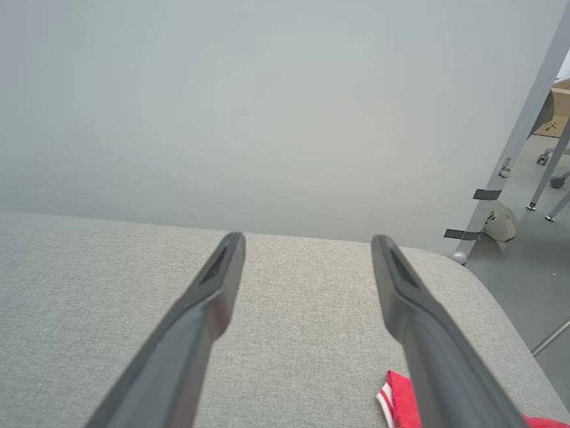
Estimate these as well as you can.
What is the direct line distance between the surface at [514, 186] and the surface at [506, 242]?
Best guess: 69.2 cm.
Give the depth of the surface at [119, 275] relative to the camera.
I'd say 34.9 cm.
Say the depth of the surface at [219, 374].
Looks like 26.2 cm.
